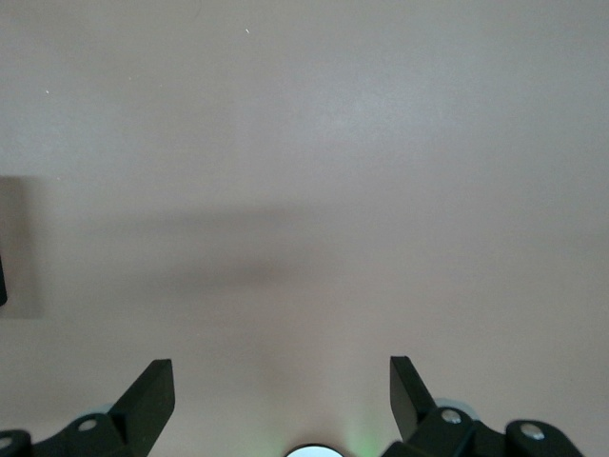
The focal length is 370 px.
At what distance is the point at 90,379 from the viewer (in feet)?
2.28

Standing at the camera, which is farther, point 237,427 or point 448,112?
point 237,427

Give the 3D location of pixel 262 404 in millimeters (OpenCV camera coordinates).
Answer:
(-85, 331, 696)

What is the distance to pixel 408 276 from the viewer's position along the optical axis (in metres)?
0.63

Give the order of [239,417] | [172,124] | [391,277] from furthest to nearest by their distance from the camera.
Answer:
[239,417] > [391,277] > [172,124]

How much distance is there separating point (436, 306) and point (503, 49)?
0.42m

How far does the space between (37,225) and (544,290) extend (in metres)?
0.89

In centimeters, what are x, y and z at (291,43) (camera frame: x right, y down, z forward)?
(-2.3, -28.6, 56.1)

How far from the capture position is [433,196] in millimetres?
604

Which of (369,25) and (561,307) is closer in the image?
(369,25)

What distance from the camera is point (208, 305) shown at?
0.66m

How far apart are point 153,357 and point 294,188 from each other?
1.353ft

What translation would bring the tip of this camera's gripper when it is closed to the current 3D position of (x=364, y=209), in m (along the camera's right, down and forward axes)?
(0.107, -0.093, 0.448)

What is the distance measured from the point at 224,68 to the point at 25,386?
0.70m

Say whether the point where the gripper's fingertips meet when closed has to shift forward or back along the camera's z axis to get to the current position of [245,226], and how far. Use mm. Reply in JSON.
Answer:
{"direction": "forward", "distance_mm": 460}

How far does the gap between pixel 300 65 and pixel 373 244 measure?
0.31 metres

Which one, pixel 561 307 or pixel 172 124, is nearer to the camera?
pixel 172 124

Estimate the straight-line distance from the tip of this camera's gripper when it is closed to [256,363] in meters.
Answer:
0.55

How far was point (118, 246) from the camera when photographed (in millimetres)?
638

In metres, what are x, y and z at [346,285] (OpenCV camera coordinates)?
(0.069, 0.096, 0.641)

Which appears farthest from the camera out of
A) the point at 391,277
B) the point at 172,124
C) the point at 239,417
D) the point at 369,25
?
the point at 239,417

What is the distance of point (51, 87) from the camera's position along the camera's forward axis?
585 mm

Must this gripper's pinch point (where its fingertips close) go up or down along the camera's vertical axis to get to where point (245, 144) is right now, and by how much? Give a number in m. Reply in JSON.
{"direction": "up", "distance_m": 0.198}

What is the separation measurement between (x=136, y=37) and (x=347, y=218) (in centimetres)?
43.7

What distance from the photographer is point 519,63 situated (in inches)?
21.94

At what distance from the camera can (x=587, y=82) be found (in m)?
0.56

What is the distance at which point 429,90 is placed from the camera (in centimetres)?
57.0
